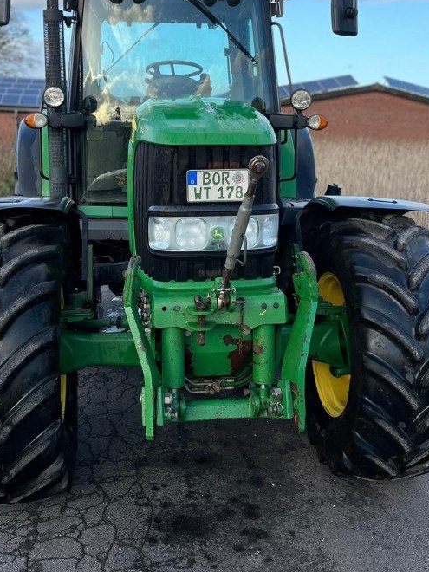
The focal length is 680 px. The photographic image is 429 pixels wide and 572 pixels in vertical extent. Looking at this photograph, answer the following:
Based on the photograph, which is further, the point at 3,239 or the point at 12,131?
the point at 12,131

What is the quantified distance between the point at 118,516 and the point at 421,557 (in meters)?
1.28

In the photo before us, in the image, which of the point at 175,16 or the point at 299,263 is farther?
the point at 175,16

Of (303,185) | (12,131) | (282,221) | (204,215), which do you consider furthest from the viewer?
(12,131)

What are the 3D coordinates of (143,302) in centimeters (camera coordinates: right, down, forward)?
(-31, 7, 296)

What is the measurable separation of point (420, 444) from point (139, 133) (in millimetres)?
1779

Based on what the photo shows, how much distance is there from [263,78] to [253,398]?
200 cm

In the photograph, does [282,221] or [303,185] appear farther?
[303,185]

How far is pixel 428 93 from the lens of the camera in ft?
90.3

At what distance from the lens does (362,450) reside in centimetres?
294

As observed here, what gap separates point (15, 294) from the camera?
2.76 m

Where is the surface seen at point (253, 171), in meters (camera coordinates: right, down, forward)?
(0.13, -0.39, 2.29)

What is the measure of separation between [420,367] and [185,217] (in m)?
1.14

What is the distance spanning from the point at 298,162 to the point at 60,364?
2782 millimetres

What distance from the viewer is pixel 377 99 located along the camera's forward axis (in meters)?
26.2

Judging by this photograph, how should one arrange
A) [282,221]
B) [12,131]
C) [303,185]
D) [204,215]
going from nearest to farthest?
[204,215]
[282,221]
[303,185]
[12,131]

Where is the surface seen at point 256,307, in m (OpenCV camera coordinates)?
(0.17, 0.08, 2.80)

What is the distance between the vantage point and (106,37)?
3.79m

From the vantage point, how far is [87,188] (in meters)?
4.01

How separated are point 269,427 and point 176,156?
1874mm

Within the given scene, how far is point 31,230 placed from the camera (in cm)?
295

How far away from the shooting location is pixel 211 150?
8.94 ft

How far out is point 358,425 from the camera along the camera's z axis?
9.61ft
